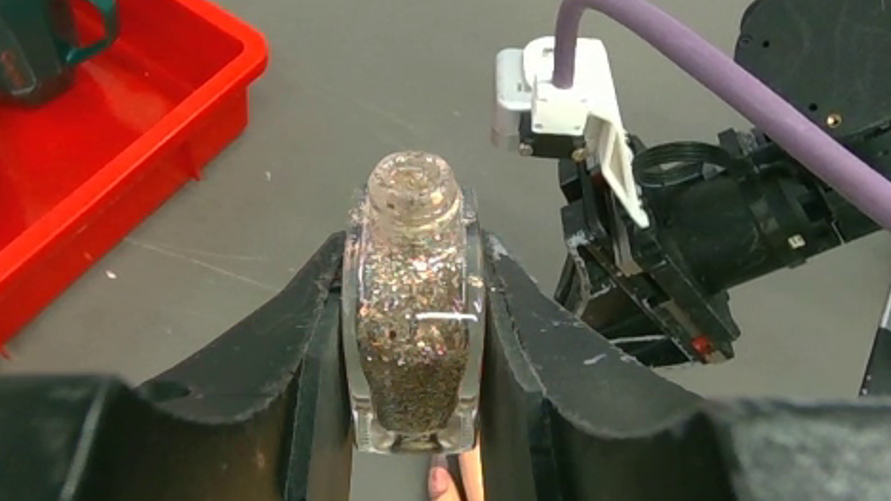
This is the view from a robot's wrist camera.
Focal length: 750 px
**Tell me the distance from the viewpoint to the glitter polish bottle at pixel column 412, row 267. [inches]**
4.1 inches

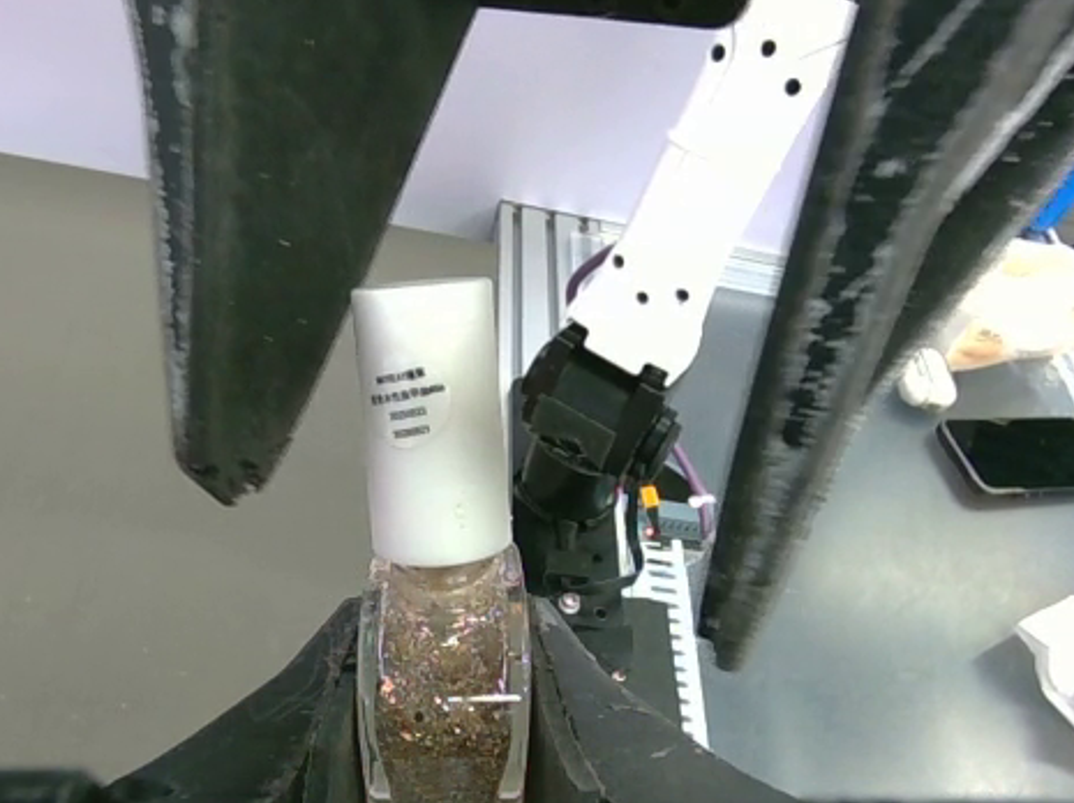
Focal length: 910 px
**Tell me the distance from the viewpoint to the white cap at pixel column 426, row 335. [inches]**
3.7 inches

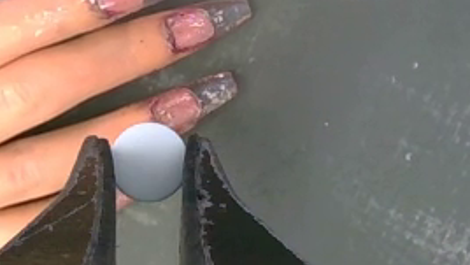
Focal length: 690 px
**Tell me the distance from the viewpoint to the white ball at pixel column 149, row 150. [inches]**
5.1 inches

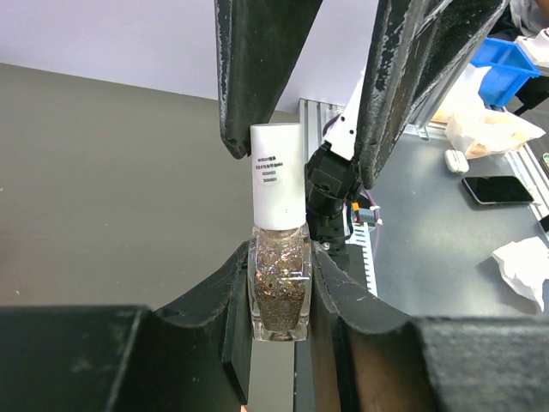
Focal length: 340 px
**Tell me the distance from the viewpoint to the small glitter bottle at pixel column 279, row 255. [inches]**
4.1 inches

